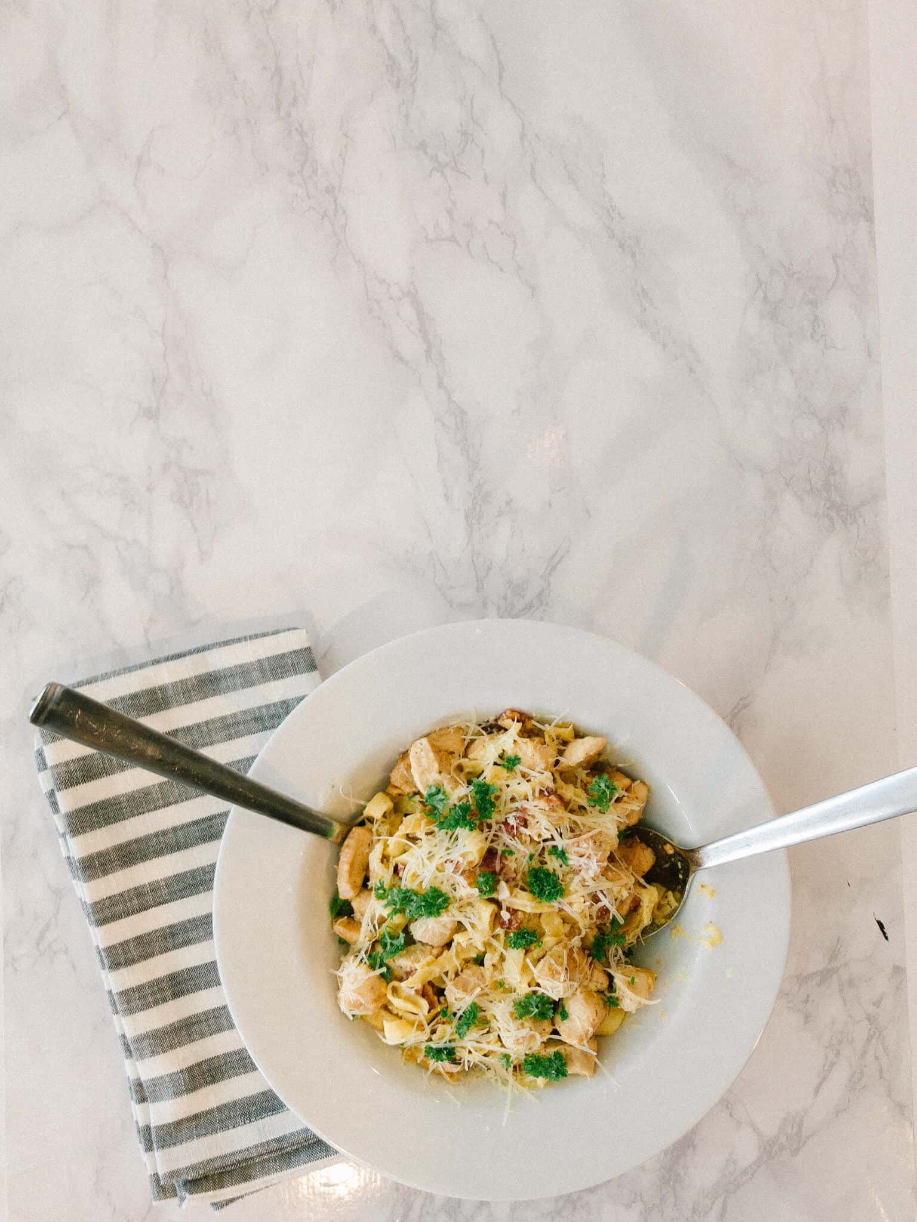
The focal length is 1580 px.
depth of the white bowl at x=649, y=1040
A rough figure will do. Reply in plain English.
About 71 centimeters from the camera.
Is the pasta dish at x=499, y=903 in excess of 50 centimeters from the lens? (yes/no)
yes
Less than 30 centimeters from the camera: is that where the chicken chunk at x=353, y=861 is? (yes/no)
no
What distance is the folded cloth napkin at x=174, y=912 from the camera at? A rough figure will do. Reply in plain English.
Depth: 76 centimeters.
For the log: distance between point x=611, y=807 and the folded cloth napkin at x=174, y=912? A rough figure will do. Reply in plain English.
~22 centimeters
